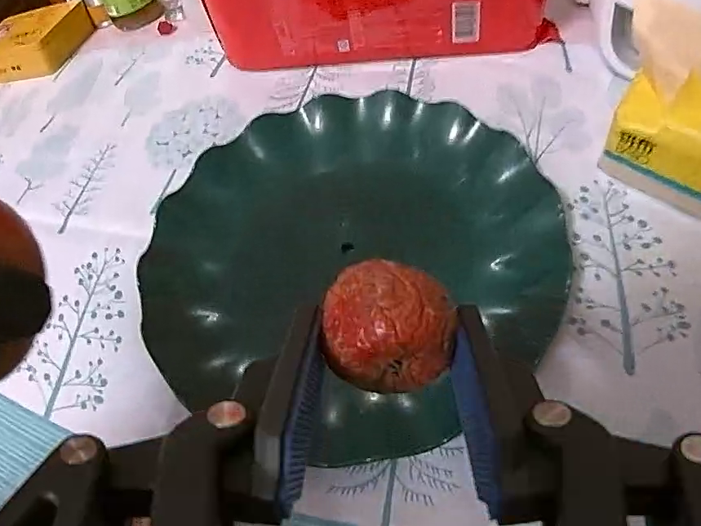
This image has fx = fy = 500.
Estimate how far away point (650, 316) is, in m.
0.24
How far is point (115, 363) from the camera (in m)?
0.25
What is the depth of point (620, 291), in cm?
25.5
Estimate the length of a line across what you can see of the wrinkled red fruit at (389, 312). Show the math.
Real size ≈ 3.1 cm
Edges: (376, 393), (398, 262)
Apparent size = √((398 − 376)² + (393 − 262)²) = 133 px
